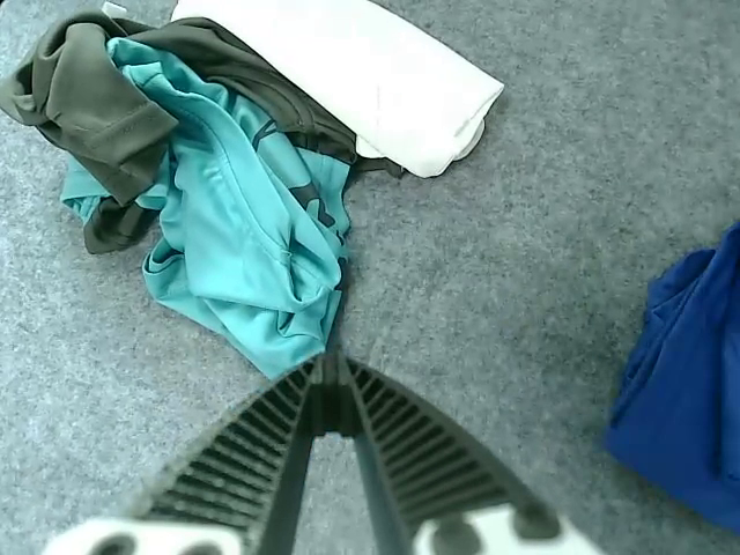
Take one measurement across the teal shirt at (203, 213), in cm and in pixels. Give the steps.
Physical span ≈ 13.0 cm
Endpoints: (151, 293), (268, 116)
Span in the image = √((268 − 151)² + (293 − 116)²) = 212 px
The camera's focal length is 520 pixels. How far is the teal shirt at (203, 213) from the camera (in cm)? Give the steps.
Distance from the camera = focal length × physical span / span in the image = 520 × 13.0 / 212 = 31.9 cm
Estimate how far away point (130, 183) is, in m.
0.304
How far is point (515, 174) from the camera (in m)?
0.342
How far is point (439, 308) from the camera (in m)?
0.324
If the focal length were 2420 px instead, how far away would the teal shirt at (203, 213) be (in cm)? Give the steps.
Distance from the camera = focal length × physical span / span in the image = 2420 × 13.0 / 212 = 148.4 cm
